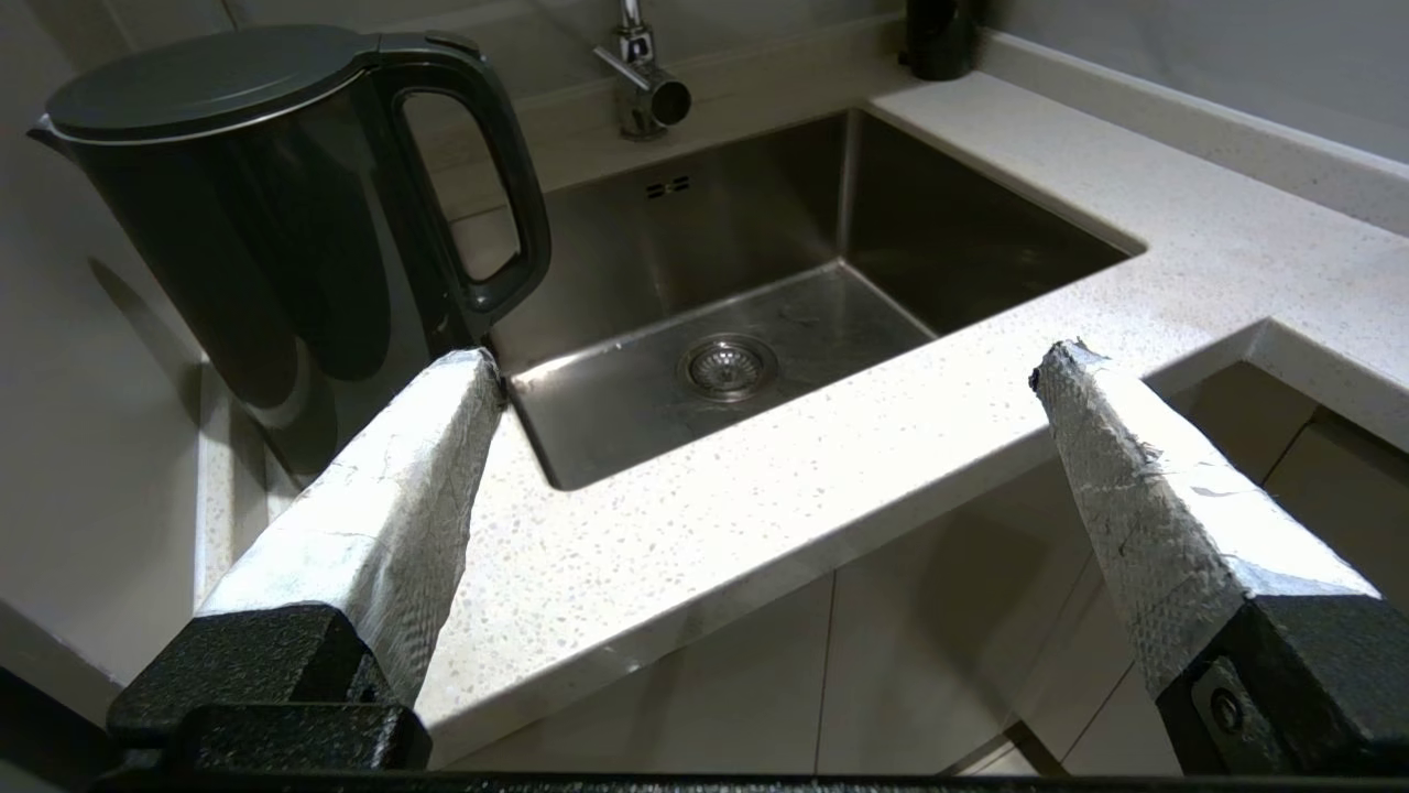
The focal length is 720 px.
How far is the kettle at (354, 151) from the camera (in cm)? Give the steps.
Actual span ≈ 18.1 cm
Endpoints: (168, 296), (481, 54)
Span in the image = √((481 - 168)² + (296 - 54)²) = 396 px
Distance = focal length × actual span / span in the image = 720 × 18.1 / 396 = 32.9 cm
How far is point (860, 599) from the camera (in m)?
0.48
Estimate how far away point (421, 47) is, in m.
0.32
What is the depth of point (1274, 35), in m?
0.60
